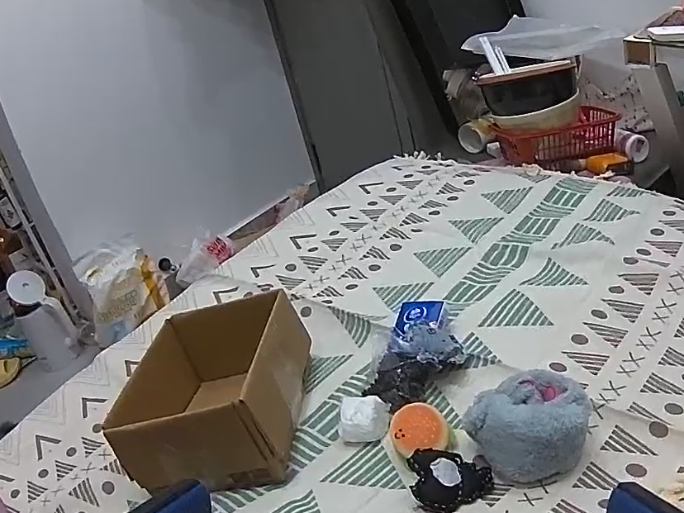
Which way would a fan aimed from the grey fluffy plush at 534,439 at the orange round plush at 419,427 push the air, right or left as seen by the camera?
left
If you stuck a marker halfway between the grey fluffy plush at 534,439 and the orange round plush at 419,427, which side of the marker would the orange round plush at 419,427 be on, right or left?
left
